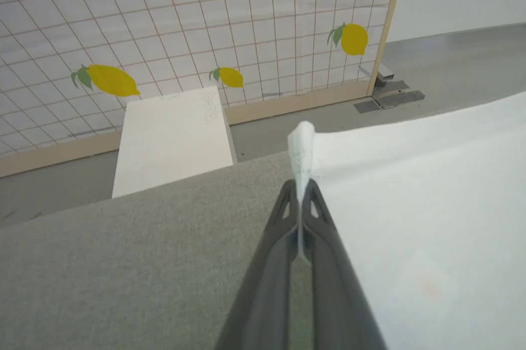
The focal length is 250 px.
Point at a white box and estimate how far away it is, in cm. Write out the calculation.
Location: (171, 136)
Edges: (119, 150), (227, 120)
Apparent span = √((227 − 119)² + (150 − 120)²) = 112 px
Actual span ≈ 23.1 cm
Depth = focal length × actual span / apparent span = 250 × 23.1 / 112 = 51.6 cm
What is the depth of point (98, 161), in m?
0.673
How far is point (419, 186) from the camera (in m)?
0.184
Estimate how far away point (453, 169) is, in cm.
19.5
